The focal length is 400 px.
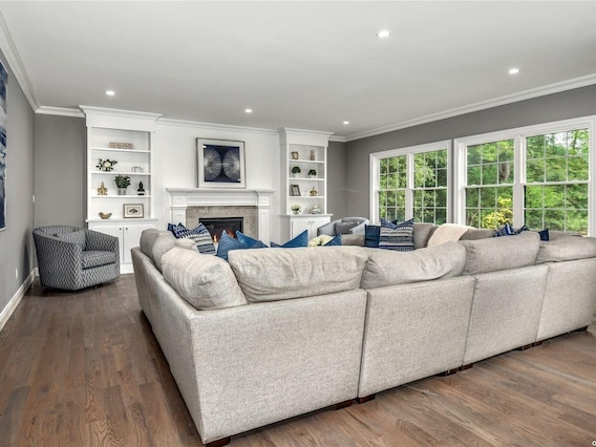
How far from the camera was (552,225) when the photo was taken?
5126 mm

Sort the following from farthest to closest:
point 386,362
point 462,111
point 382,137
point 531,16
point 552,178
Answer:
point 382,137 → point 462,111 → point 552,178 → point 531,16 → point 386,362

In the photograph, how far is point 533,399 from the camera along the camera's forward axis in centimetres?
223

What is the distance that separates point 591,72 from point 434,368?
4.07 meters

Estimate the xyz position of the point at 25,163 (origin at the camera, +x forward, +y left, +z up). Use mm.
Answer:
(4882, 3385, 750)

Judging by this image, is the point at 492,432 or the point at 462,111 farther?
the point at 462,111

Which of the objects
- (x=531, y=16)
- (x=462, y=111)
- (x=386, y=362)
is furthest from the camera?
(x=462, y=111)

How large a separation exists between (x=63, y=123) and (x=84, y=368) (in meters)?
4.76

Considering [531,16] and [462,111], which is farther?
[462,111]

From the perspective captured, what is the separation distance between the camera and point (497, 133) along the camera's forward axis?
18.5 feet

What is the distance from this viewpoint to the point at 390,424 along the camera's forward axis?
1962 millimetres

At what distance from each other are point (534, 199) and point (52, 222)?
22.9 ft

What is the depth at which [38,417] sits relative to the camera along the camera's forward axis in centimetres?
203

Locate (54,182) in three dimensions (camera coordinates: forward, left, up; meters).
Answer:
(6.01, 3.73, 0.63)

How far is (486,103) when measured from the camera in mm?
5670

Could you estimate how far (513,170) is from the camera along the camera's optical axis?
553 cm

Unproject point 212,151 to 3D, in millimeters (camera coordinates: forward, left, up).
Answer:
(7074, 1534, 1288)

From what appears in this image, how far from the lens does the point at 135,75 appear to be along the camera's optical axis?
14.2ft

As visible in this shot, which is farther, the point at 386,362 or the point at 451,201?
the point at 451,201

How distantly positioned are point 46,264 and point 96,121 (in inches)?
93.9

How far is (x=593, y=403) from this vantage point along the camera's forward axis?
86.0 inches

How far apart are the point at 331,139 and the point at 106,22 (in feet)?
19.4

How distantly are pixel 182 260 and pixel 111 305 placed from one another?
2.74 meters
